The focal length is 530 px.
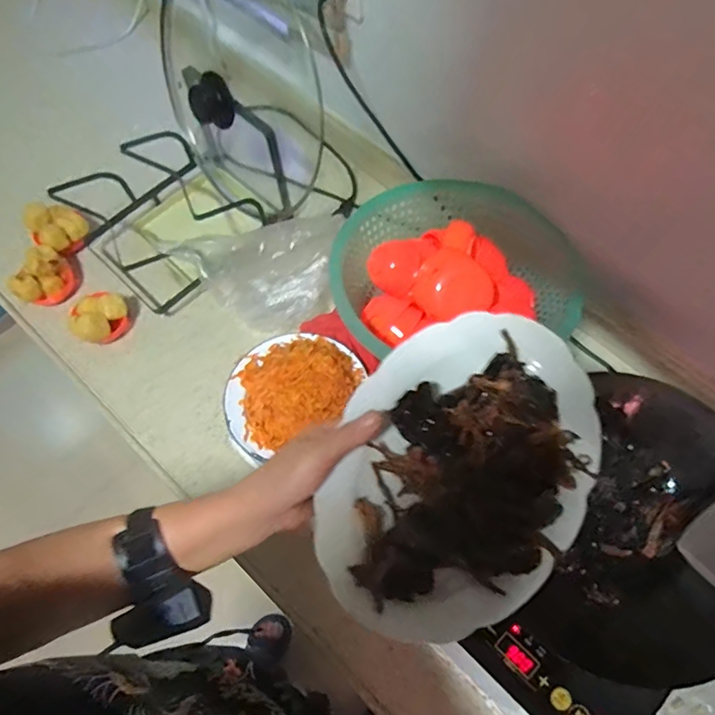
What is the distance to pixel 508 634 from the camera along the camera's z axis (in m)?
0.559

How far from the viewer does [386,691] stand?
0.600m

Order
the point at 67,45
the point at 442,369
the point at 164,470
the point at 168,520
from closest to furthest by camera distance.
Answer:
the point at 168,520 < the point at 442,369 < the point at 164,470 < the point at 67,45

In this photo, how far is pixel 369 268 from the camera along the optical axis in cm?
66.7

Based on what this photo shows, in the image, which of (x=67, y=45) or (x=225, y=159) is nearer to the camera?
(x=225, y=159)

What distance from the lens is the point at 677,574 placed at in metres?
0.530

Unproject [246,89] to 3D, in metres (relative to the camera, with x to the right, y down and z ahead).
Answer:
(-0.215, -0.511, 1.076)

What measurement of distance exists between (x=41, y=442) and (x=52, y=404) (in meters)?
0.187

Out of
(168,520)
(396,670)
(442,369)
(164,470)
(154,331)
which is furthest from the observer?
(154,331)

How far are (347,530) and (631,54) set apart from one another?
2.429 feet

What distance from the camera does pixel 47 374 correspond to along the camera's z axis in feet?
5.963

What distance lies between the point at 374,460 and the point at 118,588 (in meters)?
0.220

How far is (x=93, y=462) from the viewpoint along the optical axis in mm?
2125

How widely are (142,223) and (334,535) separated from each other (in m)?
0.695

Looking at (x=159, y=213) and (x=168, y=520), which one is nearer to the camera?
(x=168, y=520)

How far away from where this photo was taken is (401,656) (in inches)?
23.74

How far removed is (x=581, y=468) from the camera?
43.7 centimetres

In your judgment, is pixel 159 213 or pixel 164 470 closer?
pixel 164 470

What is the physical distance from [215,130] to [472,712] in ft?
3.079

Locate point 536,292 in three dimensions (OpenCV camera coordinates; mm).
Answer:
(219, -77, 653)

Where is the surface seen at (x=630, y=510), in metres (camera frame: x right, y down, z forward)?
(0.313, 0.178, 0.587)

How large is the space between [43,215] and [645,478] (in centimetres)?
92.2

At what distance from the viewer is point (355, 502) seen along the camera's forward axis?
427 millimetres
